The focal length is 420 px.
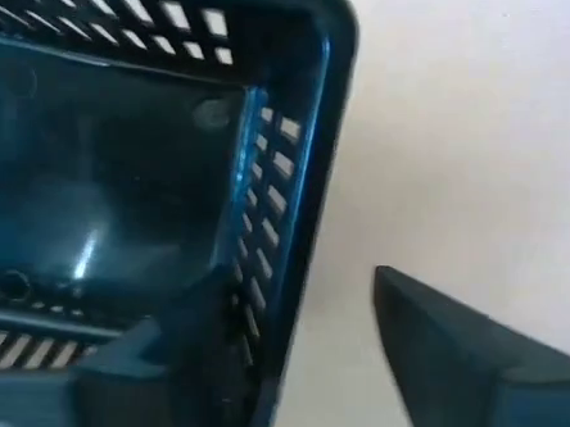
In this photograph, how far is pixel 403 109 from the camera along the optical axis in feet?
0.451

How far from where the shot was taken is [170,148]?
0.434ft

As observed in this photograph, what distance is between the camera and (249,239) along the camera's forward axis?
11.4cm

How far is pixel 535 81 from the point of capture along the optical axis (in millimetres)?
137

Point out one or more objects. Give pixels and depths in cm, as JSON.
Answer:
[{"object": "black basket", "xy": [84, 168], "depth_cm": 13.3}]

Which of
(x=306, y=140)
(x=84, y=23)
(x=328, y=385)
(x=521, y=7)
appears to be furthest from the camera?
(x=328, y=385)

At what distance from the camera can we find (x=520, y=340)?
0.223ft

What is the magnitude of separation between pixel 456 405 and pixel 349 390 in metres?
0.117

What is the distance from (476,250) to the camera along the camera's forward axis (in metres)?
0.158

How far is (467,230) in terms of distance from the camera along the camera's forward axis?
0.507 ft

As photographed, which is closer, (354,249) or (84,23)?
(84,23)

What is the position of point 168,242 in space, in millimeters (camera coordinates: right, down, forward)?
(-40, 10, 140)

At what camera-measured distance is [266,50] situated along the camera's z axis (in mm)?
91

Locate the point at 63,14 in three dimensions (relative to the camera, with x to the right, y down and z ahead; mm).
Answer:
(-53, -47, 95)

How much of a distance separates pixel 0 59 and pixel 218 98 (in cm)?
6.7

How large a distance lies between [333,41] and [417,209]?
9.5 cm

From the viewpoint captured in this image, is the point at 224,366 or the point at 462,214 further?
the point at 462,214

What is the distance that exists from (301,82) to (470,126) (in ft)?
0.276
